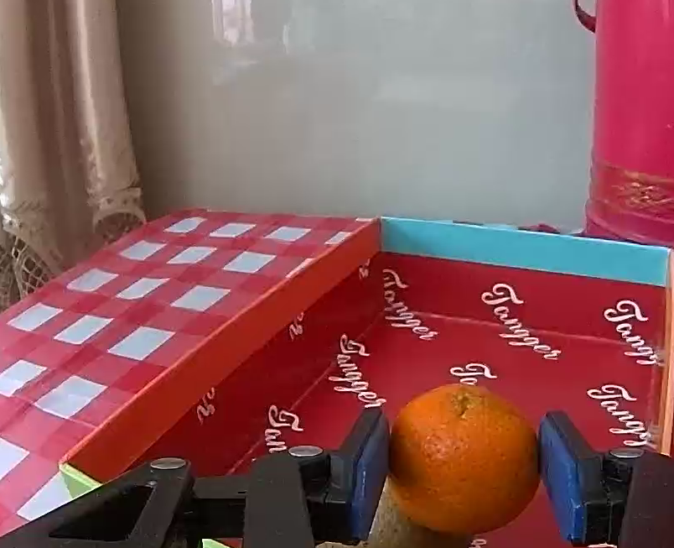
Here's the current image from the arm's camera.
| est. distance the open red box seen at (264, 333) to the orange seen at (464, 456) (centimeters) | 15.8 |
| the open red box seen at (264, 333) depth from viewpoint (centimeters) | 27.1 |
| the orange seen at (464, 456) distance from lens (centimeters) | 12.4 |
| the spot at (175, 425) to the spot at (78, 385) straight line (centimeters) | 13.6 |
| lens-to-spot at (621, 142) distance (centimeters) | 35.3 |
| viewer distance to the spot at (596, 428) (centimeters) | 25.2 |
| distance camera to the spot at (78, 385) (centimeters) | 32.7 |
